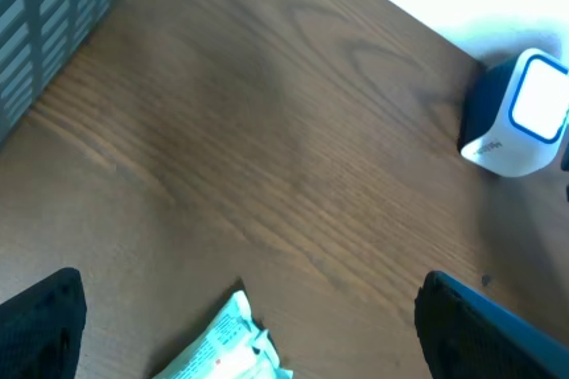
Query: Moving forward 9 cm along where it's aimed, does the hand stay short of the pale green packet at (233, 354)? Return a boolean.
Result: true
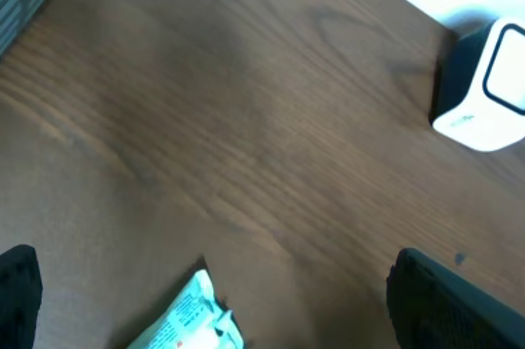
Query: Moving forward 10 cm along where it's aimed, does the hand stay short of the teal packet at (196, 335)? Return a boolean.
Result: true
